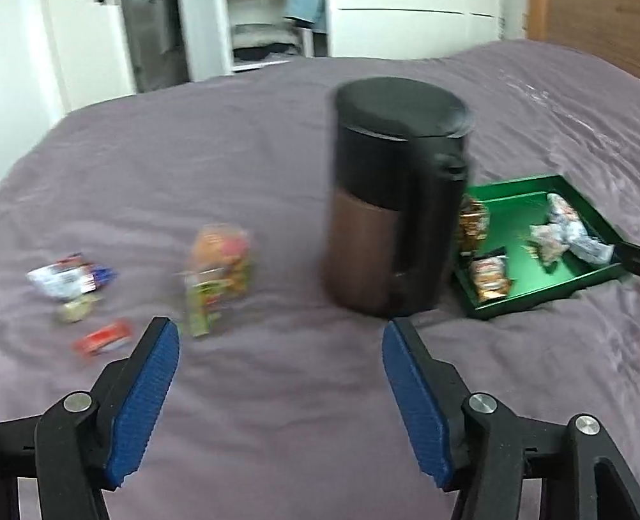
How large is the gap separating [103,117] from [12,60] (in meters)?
1.172

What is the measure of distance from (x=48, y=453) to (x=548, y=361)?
412 mm

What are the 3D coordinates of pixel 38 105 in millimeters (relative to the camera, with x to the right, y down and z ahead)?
(-1564, -842, 1640)

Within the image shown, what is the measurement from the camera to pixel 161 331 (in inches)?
4.01

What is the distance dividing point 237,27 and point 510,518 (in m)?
2.074

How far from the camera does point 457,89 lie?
38.44 inches

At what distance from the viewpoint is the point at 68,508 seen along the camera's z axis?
0.045 metres

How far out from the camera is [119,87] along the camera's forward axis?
4.766 feet

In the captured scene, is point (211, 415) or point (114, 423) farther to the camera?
point (211, 415)

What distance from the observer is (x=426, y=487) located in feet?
0.877

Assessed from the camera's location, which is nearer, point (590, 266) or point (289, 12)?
point (590, 266)

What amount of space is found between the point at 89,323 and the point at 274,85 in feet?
2.905

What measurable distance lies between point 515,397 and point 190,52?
220.4 centimetres

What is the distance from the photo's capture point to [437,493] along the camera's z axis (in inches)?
10.35

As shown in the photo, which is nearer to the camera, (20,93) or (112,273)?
(112,273)

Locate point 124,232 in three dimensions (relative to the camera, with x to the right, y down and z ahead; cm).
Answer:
(-28.7, -3.7, 52.4)

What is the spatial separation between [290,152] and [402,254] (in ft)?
1.387

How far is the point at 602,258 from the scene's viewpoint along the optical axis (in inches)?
16.95

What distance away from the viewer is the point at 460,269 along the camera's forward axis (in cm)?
46.5

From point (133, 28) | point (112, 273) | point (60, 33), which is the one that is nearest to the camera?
point (112, 273)

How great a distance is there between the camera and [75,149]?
2.562 ft

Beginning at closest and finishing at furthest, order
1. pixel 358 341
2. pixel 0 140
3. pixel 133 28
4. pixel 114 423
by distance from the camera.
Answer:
pixel 114 423, pixel 358 341, pixel 0 140, pixel 133 28

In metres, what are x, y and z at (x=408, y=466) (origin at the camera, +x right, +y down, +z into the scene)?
(0.075, 0.168, 0.282)
